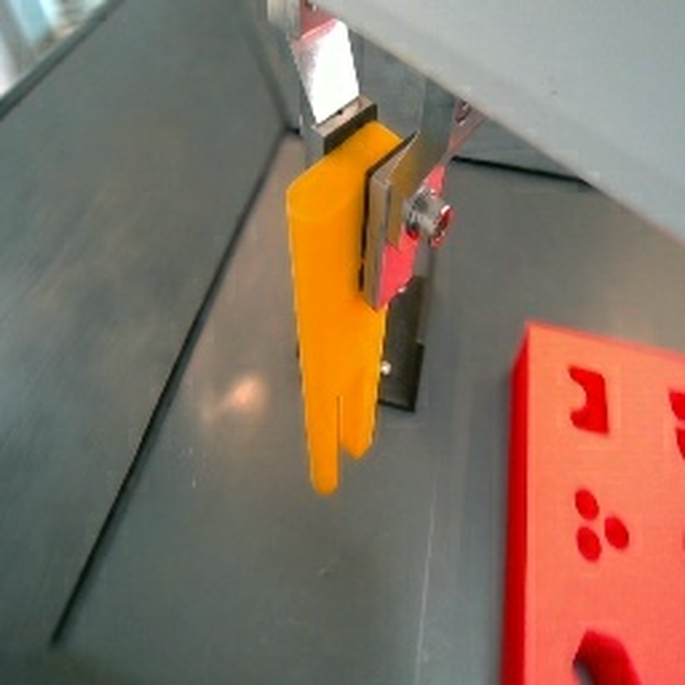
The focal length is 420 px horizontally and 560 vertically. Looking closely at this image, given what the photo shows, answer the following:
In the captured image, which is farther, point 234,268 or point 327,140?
point 234,268

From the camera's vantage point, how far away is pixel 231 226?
0.478 metres

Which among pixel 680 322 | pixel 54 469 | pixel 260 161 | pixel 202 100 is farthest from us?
pixel 260 161

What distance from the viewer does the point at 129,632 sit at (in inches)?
11.81

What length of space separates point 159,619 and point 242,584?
62 millimetres

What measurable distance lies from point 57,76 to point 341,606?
421 mm

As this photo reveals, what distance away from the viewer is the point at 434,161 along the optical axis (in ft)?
0.350

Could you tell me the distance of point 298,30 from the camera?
0.365ft

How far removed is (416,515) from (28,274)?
1.120 ft

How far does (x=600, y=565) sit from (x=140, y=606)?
1.041ft

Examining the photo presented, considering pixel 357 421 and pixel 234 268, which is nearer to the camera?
pixel 357 421

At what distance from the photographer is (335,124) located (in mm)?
126

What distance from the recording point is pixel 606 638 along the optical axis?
9.53 inches

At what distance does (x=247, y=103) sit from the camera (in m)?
0.538

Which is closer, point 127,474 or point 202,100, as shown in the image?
point 127,474

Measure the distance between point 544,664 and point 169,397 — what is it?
330 millimetres

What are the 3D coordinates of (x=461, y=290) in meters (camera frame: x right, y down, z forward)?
(0.132, -0.043, 0.435)

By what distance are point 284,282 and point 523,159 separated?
31.6 cm

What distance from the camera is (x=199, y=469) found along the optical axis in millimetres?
357

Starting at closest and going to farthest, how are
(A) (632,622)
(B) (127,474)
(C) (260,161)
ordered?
(A) (632,622)
(B) (127,474)
(C) (260,161)

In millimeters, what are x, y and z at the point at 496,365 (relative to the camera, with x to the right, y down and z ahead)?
(151, 14, 391)

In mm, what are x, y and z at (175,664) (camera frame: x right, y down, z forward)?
(-111, 167, 289)

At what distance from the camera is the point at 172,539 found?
33.0 centimetres
